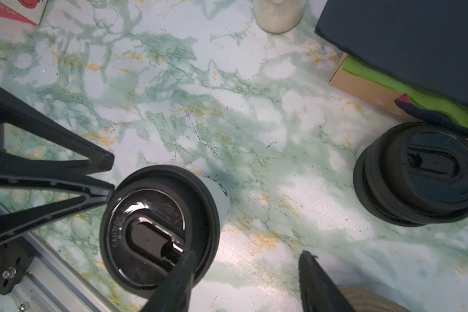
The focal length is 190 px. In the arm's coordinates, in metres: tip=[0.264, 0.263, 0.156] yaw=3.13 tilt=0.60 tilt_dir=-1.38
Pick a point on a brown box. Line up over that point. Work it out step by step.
Brown box: pixel (375, 94)
Spot straight below the gripper: (258, 210)
Offset right in the picture ≈ 0.126 m
Offset up in the picture ≈ 0.120 m
Picture right, in the arm's axes = (cos(yaw), sin(yaw)) = (cos(3.13), sin(3.13)) = (-1.000, 0.012)
Picture up, in the arm's axes = (-sin(yaw), cos(yaw)) = (-0.012, -1.000)
Move = offset right × picture right + offset up × picture up = 0.126 × (-1.000, 0.012) + 0.120 × (-0.012, -1.000) = (-0.127, -0.118) m
Goal = tip + move = (0.264, 0.263) + (-0.127, -0.118) = (0.137, 0.145) m
Distance to move = √((-0.127)² + (-0.118)²) = 0.173 m
Lined up to begin with (within 0.02 m)? 0.173 ≥ 0.02, so no
